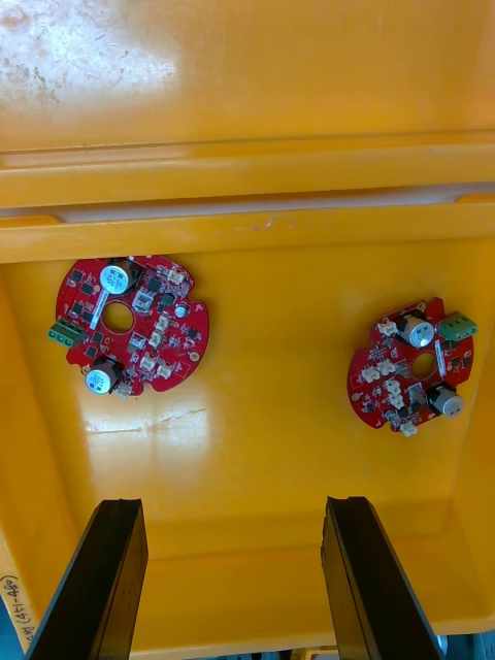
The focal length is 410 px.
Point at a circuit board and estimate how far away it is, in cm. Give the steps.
Position in the image: (451, 363)
Opposite edges: (354, 412), (444, 338)
Span in pixels = sqrt((444 - 354)^2 + (412 - 338)^2) = 117 px
Real span ≈ 7.4 cm
Depth = focal length * real span / span in pixels = 410 * 7.4 / 117 = 25.9 cm
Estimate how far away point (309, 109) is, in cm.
20.6
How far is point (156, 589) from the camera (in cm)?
31.7
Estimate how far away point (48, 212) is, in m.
0.166
